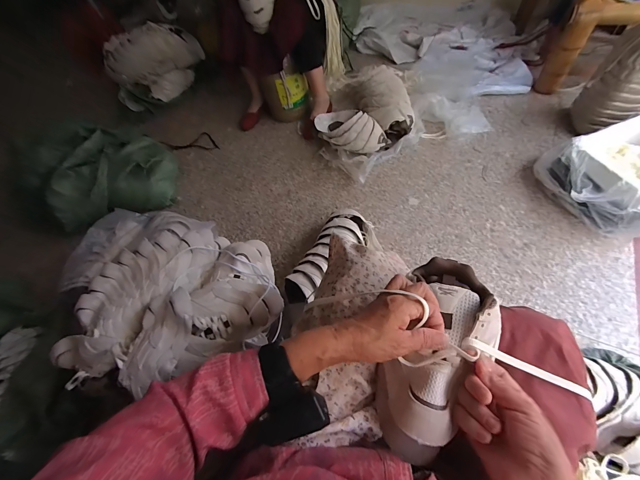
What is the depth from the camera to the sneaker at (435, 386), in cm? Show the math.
Edges: (469, 266), (401, 458)
True span across the line of sight ≈ 25.4 cm
Span in the image = √((469 - 401)² + (458 - 266)²) = 204 px
Focal length ≈ 290 px
Depth = focal length · true span / span in the image = 290 · 25.4 / 204 = 36.1 cm
